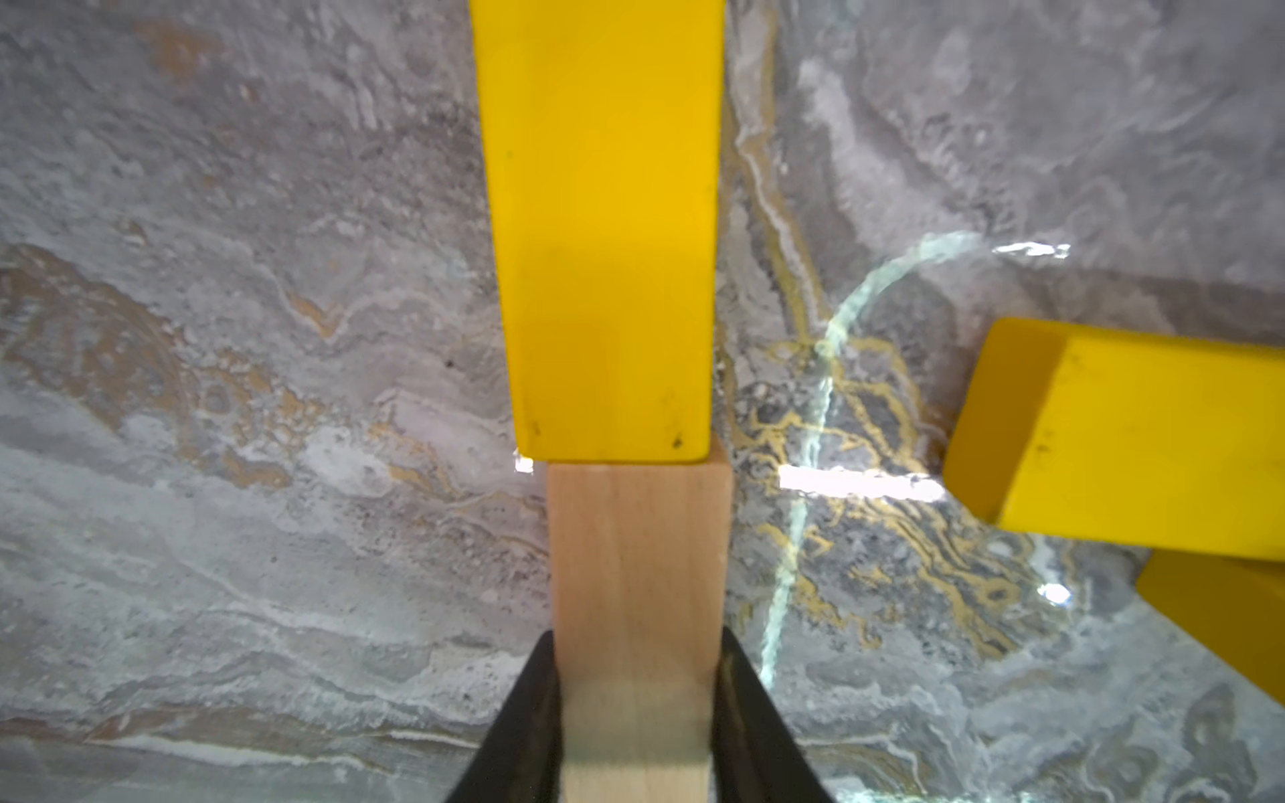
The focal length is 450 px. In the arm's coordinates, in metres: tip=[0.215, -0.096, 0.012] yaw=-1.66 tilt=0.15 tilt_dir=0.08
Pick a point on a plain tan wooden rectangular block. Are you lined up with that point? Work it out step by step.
Plain tan wooden rectangular block: pixel (640, 557)
Where the gripper would land: (638, 649)
Offset right in the picture ≈ 0.001 m
Offset up in the picture ≈ 0.031 m
Picture right, in the arm's axes = (cos(yaw), sin(yaw)) = (cos(-1.66), sin(-1.66)) = (-0.089, -0.996)
Picture up, in the arm's axes = (-sin(yaw), cos(yaw)) = (0.996, -0.089)
Move = offset right × picture right + offset up × picture up = 0.001 × (-0.089, -0.996) + 0.031 × (0.996, -0.089) = (0.031, -0.004) m
Target = tip + move = (0.215, -0.096) + (0.031, -0.004) = (0.246, -0.100) m
Length of the move = √(0.031² + (-0.004)²) = 0.031 m
Lined up (within 0.02 m)? 0.031 ≥ 0.02, so no
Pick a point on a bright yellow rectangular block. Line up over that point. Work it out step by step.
Bright yellow rectangular block: pixel (604, 243)
Where the gripper would land: (638, 649)
Offset right in the picture ≈ -0.004 m
Offset up in the picture ≈ 0.077 m
Picture right, in the arm's axes = (cos(yaw), sin(yaw)) = (cos(-1.66), sin(-1.66)) = (-0.089, -0.996)
Picture up, in the arm's axes = (-sin(yaw), cos(yaw)) = (0.996, -0.089)
Move = offset right × picture right + offset up × picture up = -0.004 × (-0.089, -0.996) + 0.077 × (0.996, -0.089) = (0.077, -0.003) m
Target = tip + move = (0.215, -0.096) + (0.077, -0.003) = (0.292, -0.099) m
Length of the move = √(0.077² + (-0.003)²) = 0.077 m
Lined up before the move (within 0.02 m)? 0.077 ≥ 0.02, so no
